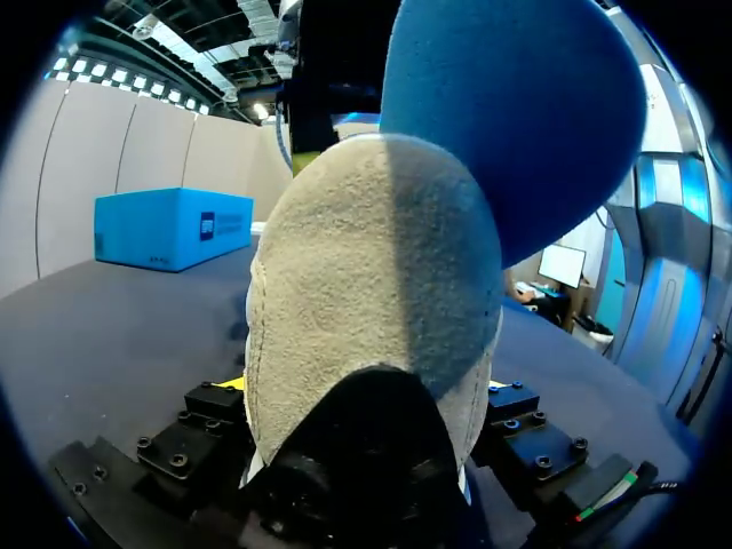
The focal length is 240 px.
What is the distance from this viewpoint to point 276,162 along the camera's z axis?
2272 millimetres

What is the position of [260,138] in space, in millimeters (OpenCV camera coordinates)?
(-1174, -1591, 2215)

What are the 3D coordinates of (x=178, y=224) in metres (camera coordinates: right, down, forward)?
(-0.298, -0.089, 0.298)

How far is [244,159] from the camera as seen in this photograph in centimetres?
218.3

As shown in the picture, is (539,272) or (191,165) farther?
(539,272)

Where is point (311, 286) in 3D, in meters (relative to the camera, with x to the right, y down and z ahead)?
(-0.012, 0.001, 0.053)

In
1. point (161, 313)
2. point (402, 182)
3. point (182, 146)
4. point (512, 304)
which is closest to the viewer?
point (402, 182)

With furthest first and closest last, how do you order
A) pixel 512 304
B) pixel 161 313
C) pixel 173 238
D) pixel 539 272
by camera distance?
pixel 539 272
pixel 512 304
pixel 173 238
pixel 161 313

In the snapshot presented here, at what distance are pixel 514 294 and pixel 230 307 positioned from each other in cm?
199.4

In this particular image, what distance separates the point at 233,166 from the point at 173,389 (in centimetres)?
269.9

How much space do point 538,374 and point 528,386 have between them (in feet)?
0.096

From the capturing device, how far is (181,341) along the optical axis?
0.156 meters

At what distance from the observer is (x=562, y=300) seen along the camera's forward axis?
1.727 metres

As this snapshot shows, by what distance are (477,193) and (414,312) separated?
0.033 meters

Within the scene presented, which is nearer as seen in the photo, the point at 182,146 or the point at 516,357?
the point at 516,357

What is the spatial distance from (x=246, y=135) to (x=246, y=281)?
2.642 metres

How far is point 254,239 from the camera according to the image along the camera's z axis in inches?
30.71

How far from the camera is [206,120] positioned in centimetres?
163.9

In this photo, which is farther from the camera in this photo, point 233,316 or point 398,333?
point 233,316

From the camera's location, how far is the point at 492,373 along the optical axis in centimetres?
18.5

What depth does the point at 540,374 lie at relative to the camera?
17.5cm

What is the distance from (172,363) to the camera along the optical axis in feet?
0.416

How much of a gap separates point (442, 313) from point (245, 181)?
2.825m
